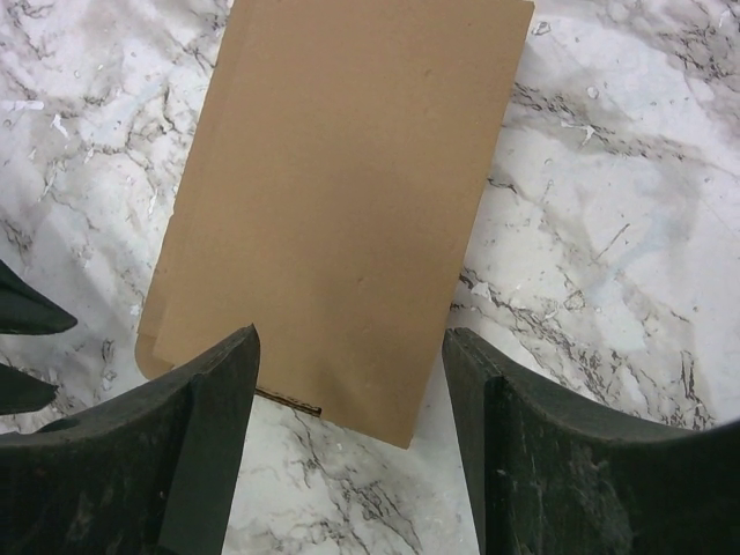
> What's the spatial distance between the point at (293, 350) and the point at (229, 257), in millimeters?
My estimate is 54 millimeters.
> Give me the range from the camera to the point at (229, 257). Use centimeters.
Looks like 21.5 centimeters.
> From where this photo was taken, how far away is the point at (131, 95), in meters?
The depth is 0.272 meters.
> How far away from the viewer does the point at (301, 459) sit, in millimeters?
Its depth is about 234 millimeters.
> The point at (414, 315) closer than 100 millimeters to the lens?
no
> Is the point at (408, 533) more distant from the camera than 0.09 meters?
yes
